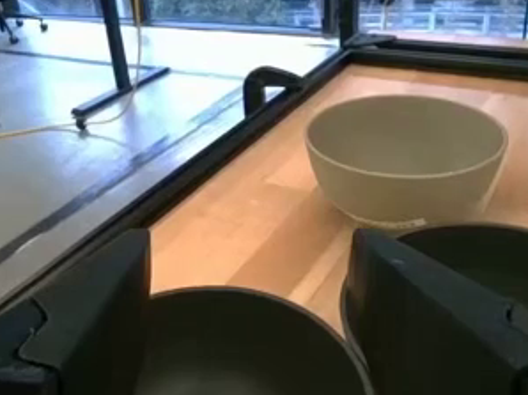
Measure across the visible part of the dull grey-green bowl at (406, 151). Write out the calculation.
Actual span ~ 13.0 cm
Edge pixels: (310, 162), (500, 162)
Apparent span = 500 - 310 = 190 px
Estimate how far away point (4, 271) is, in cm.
186.9
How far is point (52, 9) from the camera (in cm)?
445.5
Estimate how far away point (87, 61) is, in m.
3.80
